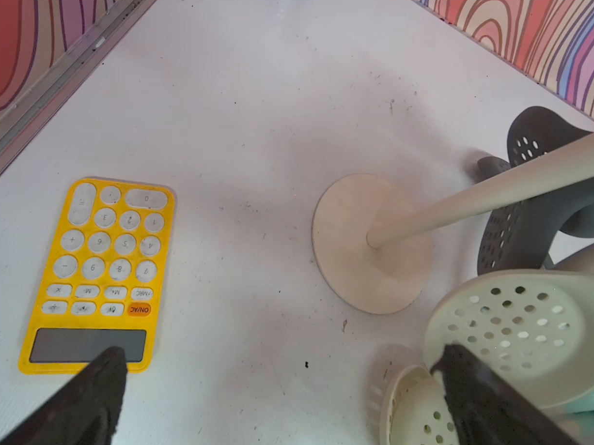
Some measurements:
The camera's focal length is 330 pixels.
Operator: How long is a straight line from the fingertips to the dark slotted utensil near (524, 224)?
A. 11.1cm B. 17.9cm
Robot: B.
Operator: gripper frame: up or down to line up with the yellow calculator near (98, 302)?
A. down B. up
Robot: A.
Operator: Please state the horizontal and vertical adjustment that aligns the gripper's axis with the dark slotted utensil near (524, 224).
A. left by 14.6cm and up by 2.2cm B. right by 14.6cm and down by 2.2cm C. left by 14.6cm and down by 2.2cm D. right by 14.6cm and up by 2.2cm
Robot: B.
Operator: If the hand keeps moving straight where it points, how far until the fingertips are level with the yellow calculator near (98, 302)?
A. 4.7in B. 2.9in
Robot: A.
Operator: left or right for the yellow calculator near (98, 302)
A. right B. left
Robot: B.
